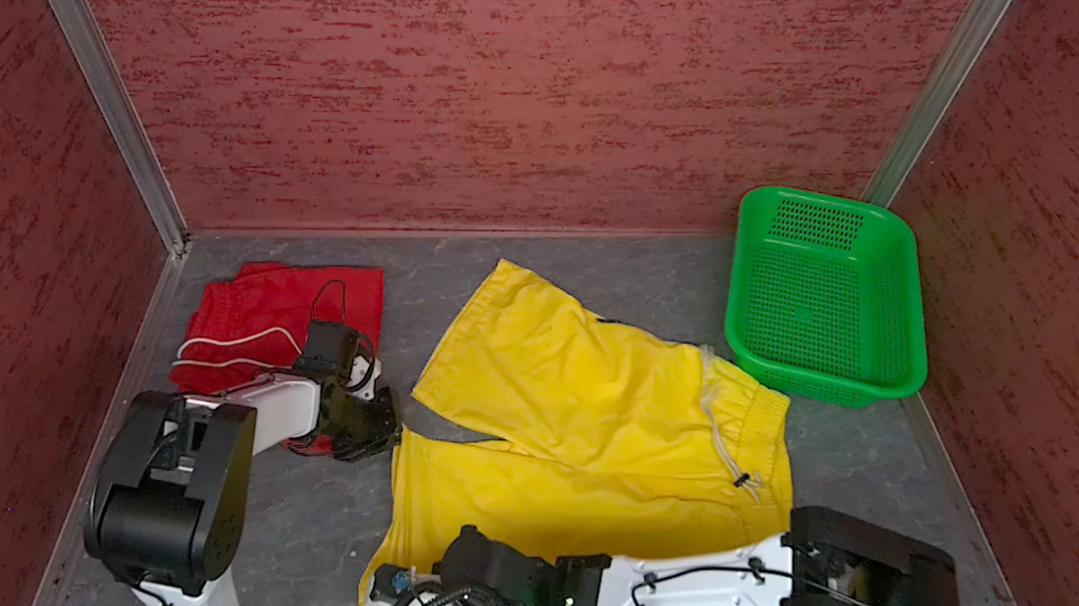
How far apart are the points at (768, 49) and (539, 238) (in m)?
0.47
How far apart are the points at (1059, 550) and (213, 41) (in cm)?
125.4
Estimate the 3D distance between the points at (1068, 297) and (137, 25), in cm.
122.3
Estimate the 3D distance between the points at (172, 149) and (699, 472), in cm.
93.9
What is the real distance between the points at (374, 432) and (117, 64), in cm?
65.1
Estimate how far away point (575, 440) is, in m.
0.97
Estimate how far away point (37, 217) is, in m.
0.89
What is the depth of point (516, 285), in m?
1.15
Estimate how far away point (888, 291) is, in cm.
111.2
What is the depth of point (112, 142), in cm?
108.2
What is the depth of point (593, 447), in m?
0.96
